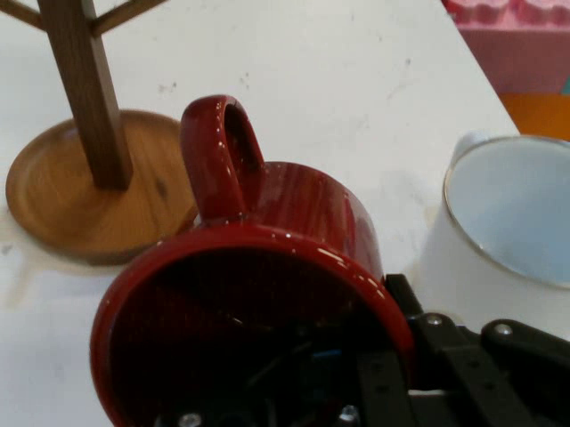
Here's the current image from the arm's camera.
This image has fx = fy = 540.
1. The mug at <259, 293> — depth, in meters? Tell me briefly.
The mug at <259, 293> appears at a camera distance of 0.195 m.
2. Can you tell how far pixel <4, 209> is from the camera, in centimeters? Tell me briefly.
Seen from the camera, pixel <4, 209> lies at a depth of 39.9 cm.
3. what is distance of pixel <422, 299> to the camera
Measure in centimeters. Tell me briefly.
Measured from the camera, pixel <422, 299> is 33.6 cm away.
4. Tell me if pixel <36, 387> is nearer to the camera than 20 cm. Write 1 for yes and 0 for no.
0
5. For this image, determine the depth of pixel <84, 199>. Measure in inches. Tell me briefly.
From where the picture was taken, pixel <84, 199> is about 15.4 in away.
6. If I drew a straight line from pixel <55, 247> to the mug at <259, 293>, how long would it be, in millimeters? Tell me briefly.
Taking depth into account, pixel <55, 247> and the mug at <259, 293> are 220 mm apart.
